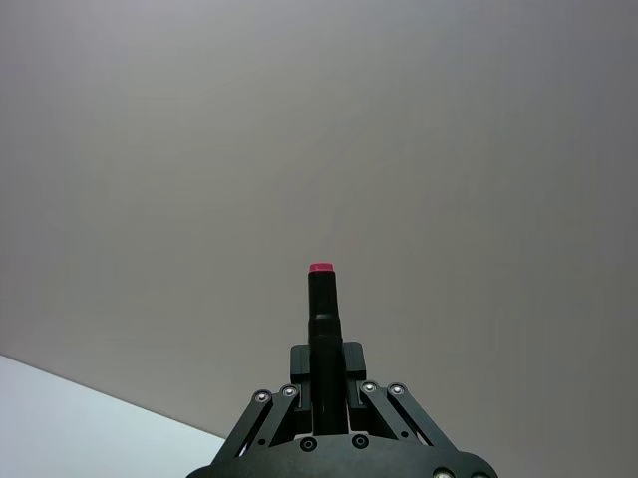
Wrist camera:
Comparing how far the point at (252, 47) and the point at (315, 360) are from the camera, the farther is the point at (252, 47).
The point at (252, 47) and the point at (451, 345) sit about 402 mm from each other.
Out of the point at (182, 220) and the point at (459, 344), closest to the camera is the point at (459, 344).
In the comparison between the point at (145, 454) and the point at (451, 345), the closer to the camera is the point at (451, 345).
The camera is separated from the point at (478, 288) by 427 mm.
